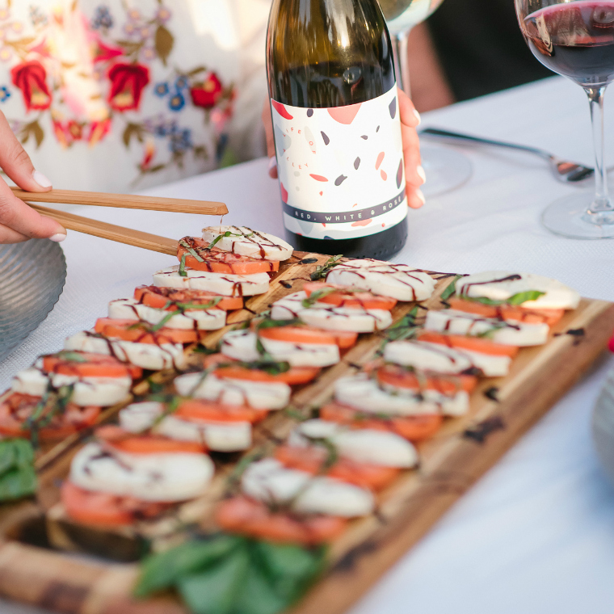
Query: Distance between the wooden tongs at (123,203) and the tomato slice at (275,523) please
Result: 10.7 inches
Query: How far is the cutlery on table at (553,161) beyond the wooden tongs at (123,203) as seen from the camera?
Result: 5.6 inches
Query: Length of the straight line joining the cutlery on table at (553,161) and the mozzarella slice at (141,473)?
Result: 17.6 inches
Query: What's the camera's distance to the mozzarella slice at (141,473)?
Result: 18.7 inches
